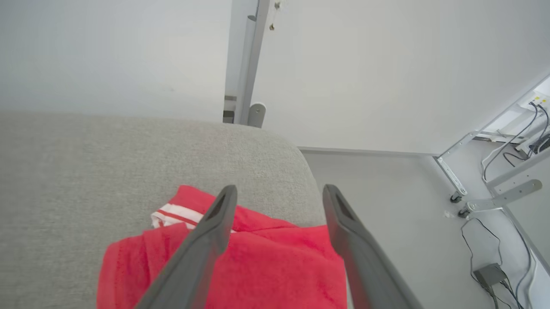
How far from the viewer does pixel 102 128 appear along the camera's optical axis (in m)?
0.312

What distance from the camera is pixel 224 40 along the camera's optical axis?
407 mm

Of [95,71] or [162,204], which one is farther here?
[95,71]

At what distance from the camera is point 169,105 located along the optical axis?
47.0cm

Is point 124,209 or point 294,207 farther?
point 294,207

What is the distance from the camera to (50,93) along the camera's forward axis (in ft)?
1.231

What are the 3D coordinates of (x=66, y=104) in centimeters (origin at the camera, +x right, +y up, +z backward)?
(-40.5, 9.7, -39.8)

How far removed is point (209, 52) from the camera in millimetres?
415

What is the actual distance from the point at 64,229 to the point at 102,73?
0.301 meters

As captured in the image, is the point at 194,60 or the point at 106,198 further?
the point at 194,60

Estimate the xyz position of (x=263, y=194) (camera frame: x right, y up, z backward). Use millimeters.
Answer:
(-17, -61, -322)

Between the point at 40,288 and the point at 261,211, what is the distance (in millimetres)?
229

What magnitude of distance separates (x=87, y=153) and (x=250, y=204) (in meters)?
0.229

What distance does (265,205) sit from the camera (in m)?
0.308

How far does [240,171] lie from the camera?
338 mm

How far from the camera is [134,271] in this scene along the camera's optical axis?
0.159 m

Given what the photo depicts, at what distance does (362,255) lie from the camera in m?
0.070

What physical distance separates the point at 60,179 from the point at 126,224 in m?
0.103

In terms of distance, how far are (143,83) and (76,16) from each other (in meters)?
0.137

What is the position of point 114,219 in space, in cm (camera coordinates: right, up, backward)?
(-17.7, -7.3, -23.1)

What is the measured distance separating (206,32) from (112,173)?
0.943 ft
